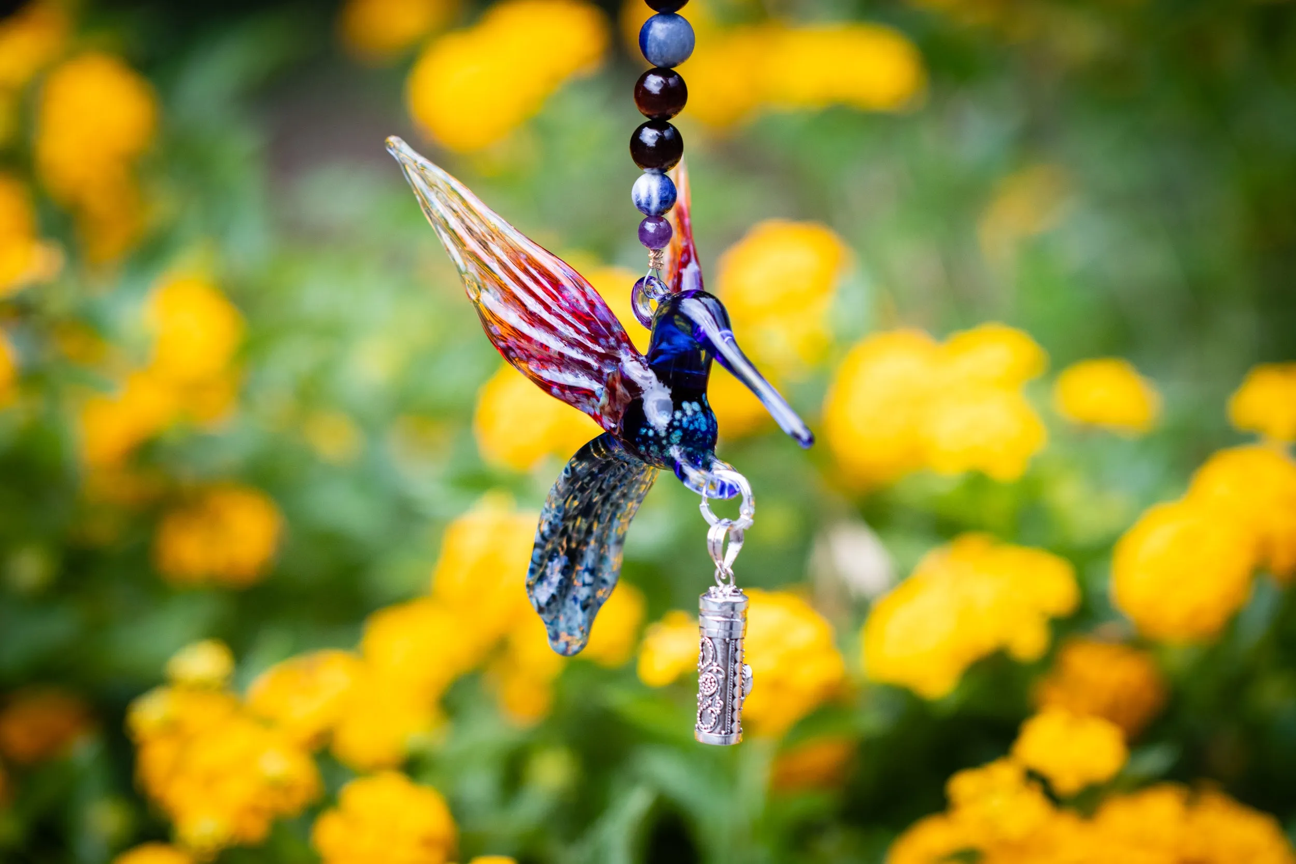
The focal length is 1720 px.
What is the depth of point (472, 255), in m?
0.285
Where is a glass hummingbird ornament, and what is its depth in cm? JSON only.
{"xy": [597, 382], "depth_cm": 28.8}
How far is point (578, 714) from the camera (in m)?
0.418
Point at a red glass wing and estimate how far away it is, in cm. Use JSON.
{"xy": [530, 298], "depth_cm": 28.5}
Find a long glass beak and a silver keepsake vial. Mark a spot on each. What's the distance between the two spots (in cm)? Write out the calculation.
Long glass beak: pixel (744, 369), depth ≈ 27.0 cm
Silver keepsake vial: pixel (722, 666), depth ≈ 29.1 cm
Offset in the image plane ≈ 4.9 cm
Depth offset = 29.1 - 27.0 = 2.1 cm
Straight-line distance = √(offset in the image plane² + depth offset²) = √(4.9² + 2.1²) = 5.3 cm
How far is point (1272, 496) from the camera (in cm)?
39.0
